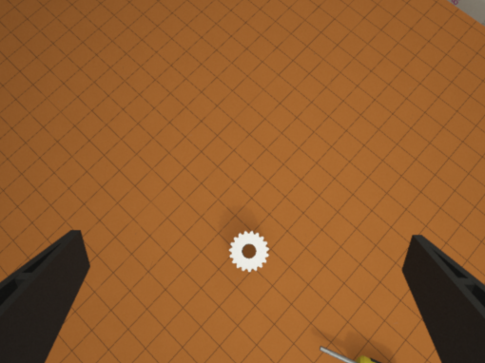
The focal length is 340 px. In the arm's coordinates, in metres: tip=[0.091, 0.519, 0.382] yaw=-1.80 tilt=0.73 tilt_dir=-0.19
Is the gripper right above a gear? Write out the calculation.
Gear: at (239, 255)
Where the gripper would land, going straight down: (255, 253)
Offset right in the image ≈ -0.018 m
Offset up in the image ≈ -0.002 m
Image right, in the arm's axes = (cos(yaw), sin(yaw)) = (cos(-1.80), sin(-1.80)) = (-0.227, -0.974)
Image up, in the arm's axes = (-sin(yaw), cos(yaw)) = (0.974, -0.227)
Move = offset right × image right + offset up × image up = -0.018 × (-0.227, -0.974) + (-0.002) × (0.974, -0.227) = (0.002, 0.018) m
Target = tip + move = (0.091, 0.519) + (0.002, 0.018) = (0.093, 0.537) m
Distance to move = √(0.002² + 0.018²) = 0.018 m
Lined up (within 0.02 m)? 0.018 < 0.02, so yes
